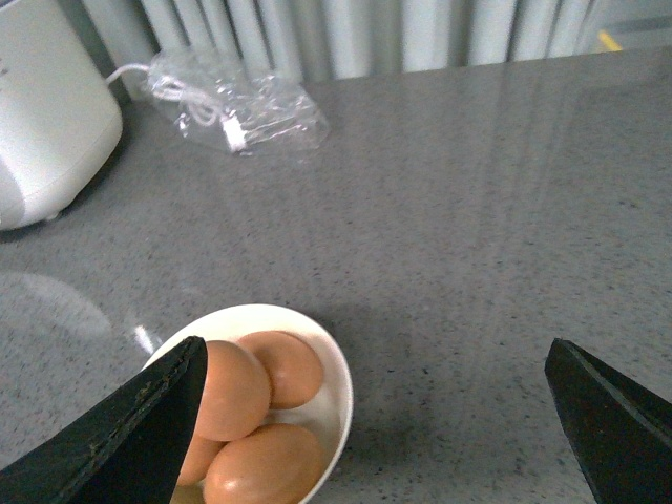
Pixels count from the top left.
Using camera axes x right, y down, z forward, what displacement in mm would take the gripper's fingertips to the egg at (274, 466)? (-36, 74, 90)
